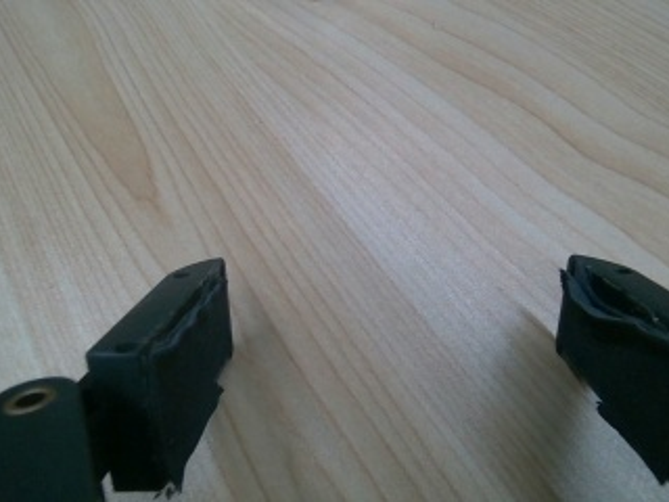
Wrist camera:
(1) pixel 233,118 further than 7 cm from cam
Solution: yes
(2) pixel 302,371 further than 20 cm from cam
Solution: no
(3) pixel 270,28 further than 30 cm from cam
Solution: no
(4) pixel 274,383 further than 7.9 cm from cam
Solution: yes
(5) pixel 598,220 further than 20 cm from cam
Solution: no
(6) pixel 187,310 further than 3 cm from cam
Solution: yes
